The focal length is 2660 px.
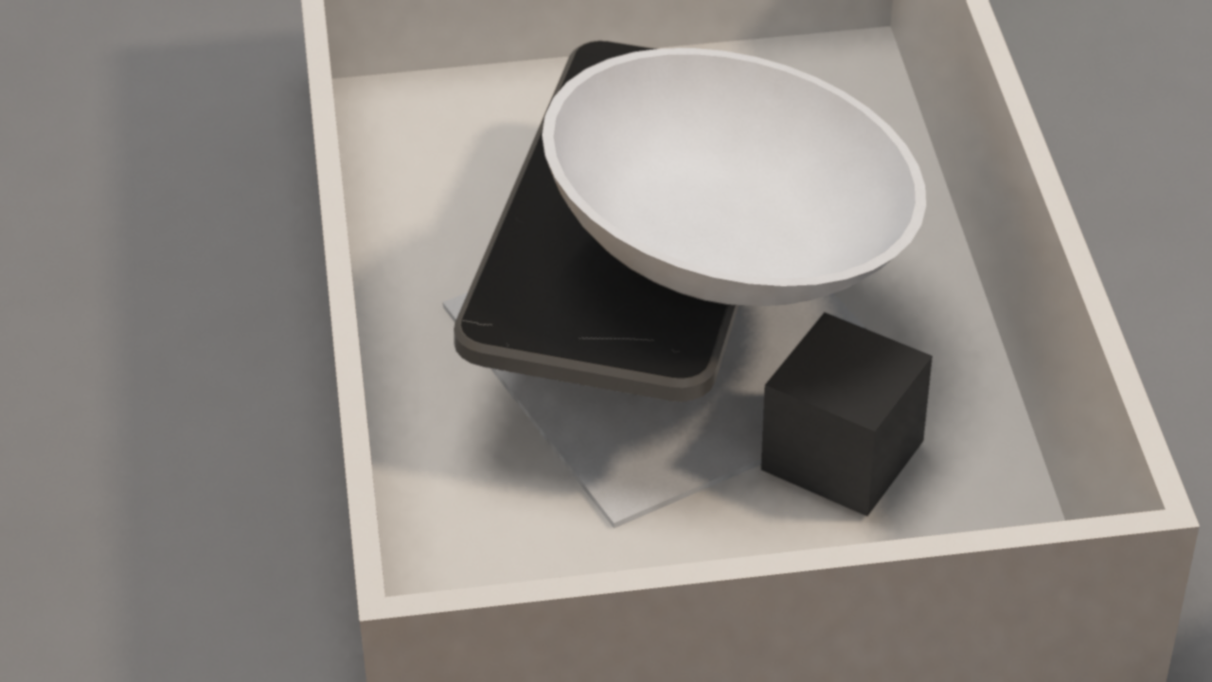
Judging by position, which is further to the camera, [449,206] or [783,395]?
[449,206]

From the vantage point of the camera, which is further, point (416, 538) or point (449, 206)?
point (449, 206)

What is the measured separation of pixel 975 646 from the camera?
0.654 metres

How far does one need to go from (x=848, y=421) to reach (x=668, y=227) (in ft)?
0.257

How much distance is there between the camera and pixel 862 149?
761 millimetres

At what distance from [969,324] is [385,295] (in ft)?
0.572

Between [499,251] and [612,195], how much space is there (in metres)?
0.035

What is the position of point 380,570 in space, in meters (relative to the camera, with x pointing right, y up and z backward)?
(-0.053, -0.054, -0.626)

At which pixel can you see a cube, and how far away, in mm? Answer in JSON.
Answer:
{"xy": [845, 413], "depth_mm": 712}

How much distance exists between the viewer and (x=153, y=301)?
803mm

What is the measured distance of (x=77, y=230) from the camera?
32.56 inches

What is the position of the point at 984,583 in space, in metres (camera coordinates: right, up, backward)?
(0.090, -0.058, -0.637)

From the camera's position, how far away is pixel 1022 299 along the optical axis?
754 mm

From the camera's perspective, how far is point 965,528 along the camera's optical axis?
2.396 feet

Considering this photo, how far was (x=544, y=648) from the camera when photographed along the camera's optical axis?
24.85 inches

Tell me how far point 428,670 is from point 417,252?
0.693ft

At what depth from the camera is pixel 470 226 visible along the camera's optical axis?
0.822 m

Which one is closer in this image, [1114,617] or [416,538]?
[1114,617]
